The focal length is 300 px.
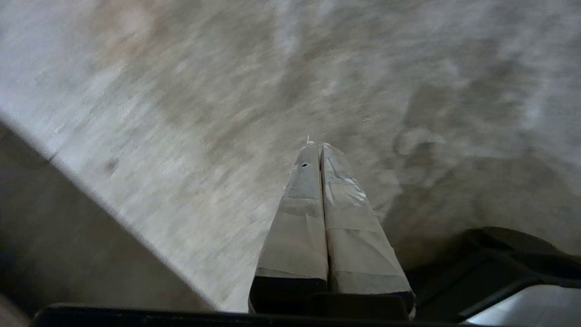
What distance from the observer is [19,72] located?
1.707ft

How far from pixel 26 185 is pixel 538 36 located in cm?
93.6

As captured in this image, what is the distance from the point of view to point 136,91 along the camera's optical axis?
1.686 feet

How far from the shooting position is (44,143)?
540mm

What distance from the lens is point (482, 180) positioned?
0.51 metres

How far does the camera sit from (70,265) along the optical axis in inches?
22.78

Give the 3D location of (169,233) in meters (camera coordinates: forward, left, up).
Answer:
(0.555, 0.231, -0.127)

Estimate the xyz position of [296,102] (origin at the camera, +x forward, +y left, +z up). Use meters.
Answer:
(0.503, -0.009, 0.110)

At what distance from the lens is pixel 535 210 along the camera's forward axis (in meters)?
0.52

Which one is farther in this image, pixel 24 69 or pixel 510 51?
pixel 24 69

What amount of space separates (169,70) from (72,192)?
0.986 feet

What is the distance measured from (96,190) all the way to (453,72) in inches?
26.27

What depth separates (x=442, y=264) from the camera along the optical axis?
0.54 meters

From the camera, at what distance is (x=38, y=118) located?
533mm

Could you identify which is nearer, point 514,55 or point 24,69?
point 514,55

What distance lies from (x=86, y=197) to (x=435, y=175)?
25.33 inches

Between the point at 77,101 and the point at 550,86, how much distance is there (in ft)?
2.65

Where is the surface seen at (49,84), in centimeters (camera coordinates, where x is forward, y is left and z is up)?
(52.0, 43.0, 14.6)

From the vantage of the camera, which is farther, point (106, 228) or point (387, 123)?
point (106, 228)

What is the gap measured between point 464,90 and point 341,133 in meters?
0.21

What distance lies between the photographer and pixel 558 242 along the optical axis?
52.3 centimetres
